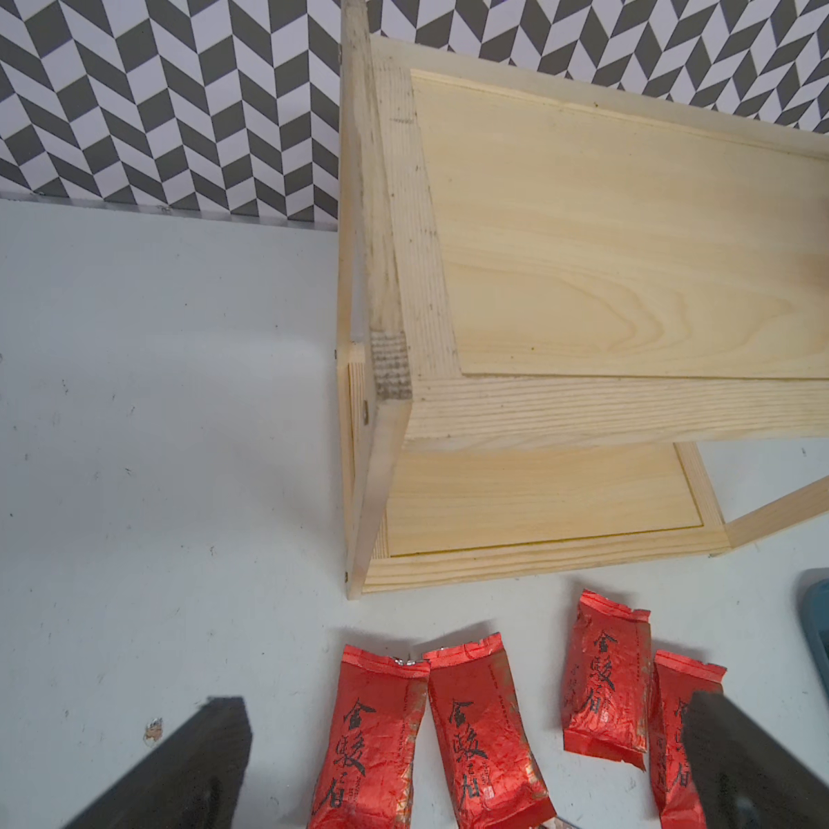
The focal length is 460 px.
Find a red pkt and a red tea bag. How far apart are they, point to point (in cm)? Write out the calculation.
Red pkt: at (499, 792), depth ≈ 26.6 cm
Red tea bag: at (365, 781), depth ≈ 25.1 cm
Gap across the image ≈ 7.6 cm
Depth gap = 26.6 - 25.1 = 1.5 cm
Total distance = √(gap across the image² + depth gap²) = √(7.6² + 1.5²) = 7.7 cm
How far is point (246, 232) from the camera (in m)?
0.417
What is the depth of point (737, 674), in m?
0.355
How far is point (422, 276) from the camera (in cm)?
15.2
